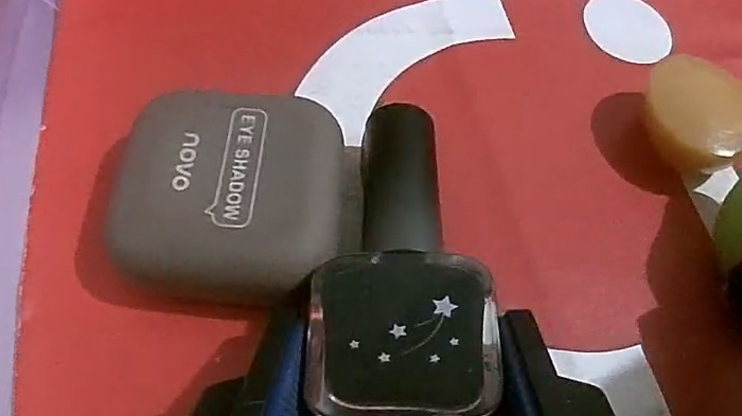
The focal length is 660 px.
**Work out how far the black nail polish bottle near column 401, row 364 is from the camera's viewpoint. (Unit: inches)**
4.2

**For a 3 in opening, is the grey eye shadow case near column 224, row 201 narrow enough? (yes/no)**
yes

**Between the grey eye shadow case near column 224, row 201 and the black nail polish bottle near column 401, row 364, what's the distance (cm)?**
4.8

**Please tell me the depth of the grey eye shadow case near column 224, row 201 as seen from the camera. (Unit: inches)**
5.0

